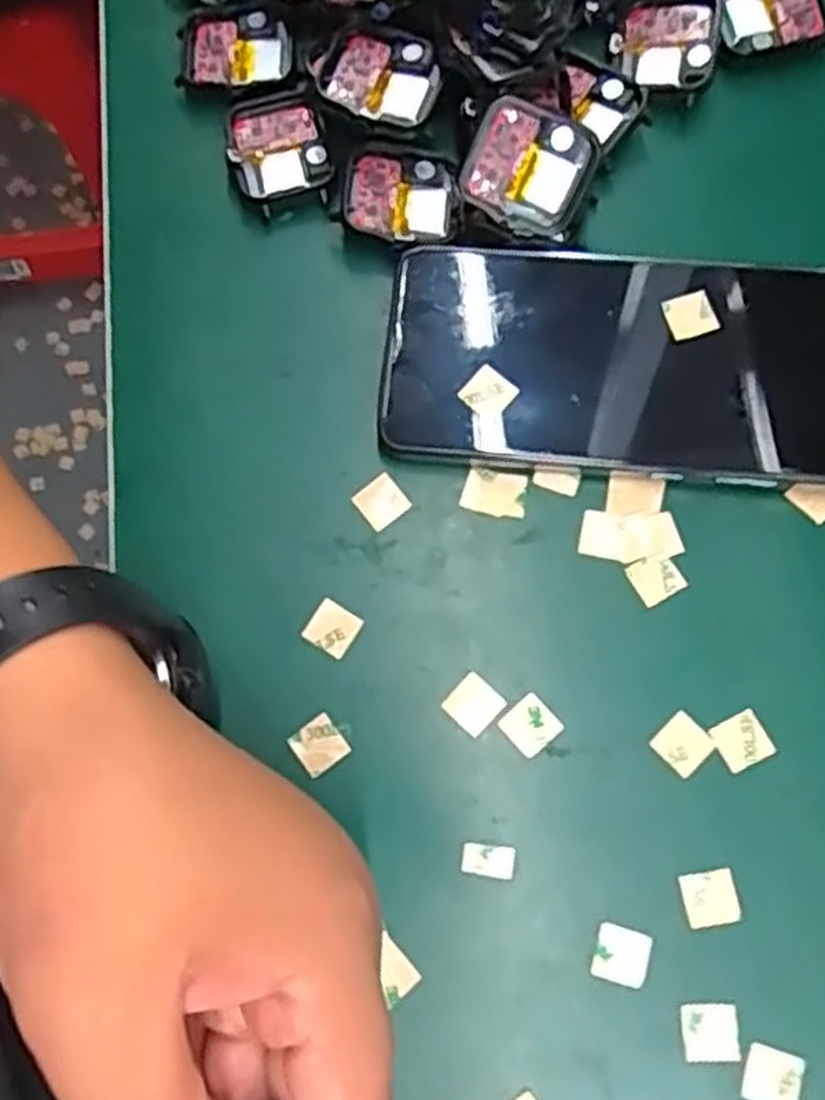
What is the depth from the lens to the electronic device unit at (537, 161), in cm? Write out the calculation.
Opposite edges: (552, 110), (504, 231)
Physical size across the line of sight ≈ 4.5 cm
Size in the image = sqrt((552 - 504)^2 + (231 - 110)^2) = 130 px
Focal length ≈ 930 px
Depth = focal length * physical size / size in the image = 930 * 4.5 / 130 = 32.2 cm
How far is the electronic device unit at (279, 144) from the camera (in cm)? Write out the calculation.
Opposite edges: (261, 99), (292, 199)
Physical size across the line of sight ≈ 3.9 cm
Size in the image = sqrt((292 - 261)^2 + (199 - 99)^2) = 105 px
Depth = focal length * physical size / size in the image = 930 * 3.9 / 105 = 34.5 cm
